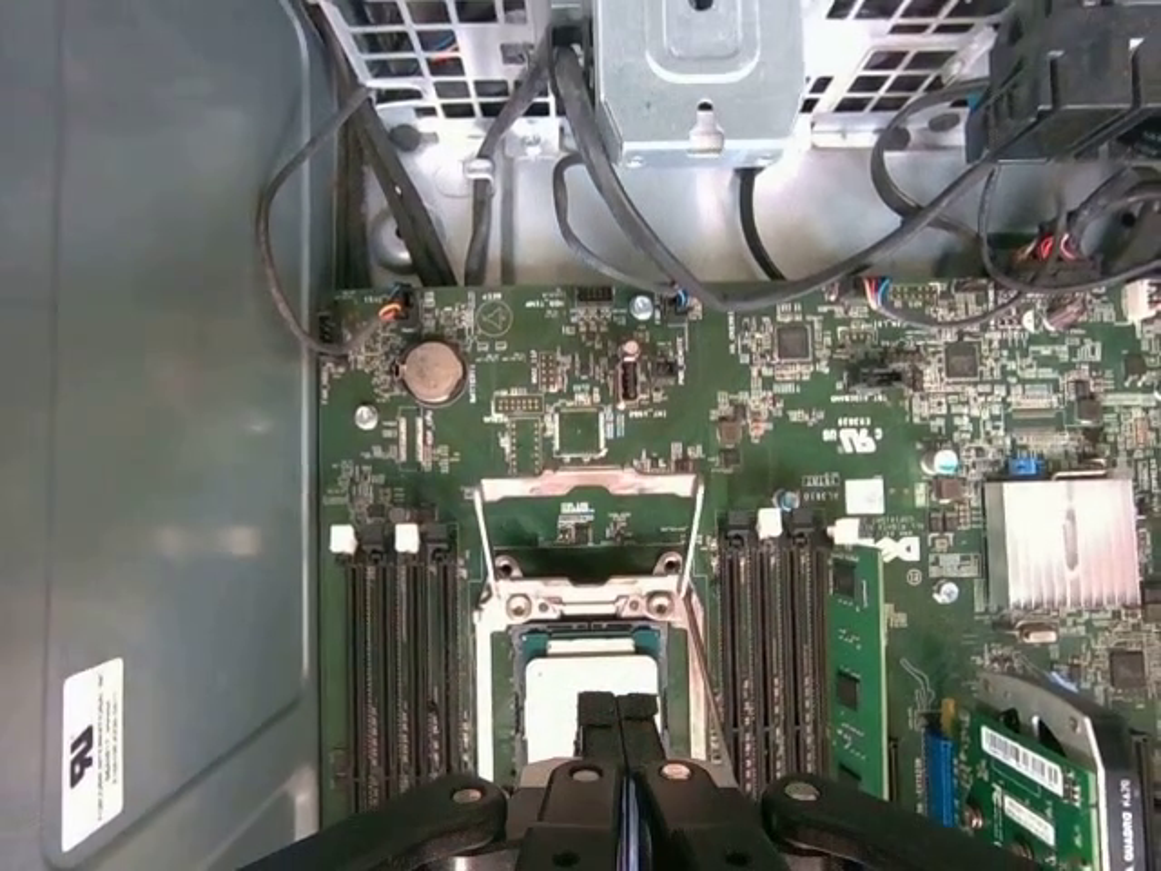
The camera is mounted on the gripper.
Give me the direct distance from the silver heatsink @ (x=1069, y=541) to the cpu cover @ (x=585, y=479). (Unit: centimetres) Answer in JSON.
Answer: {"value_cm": 16.0}
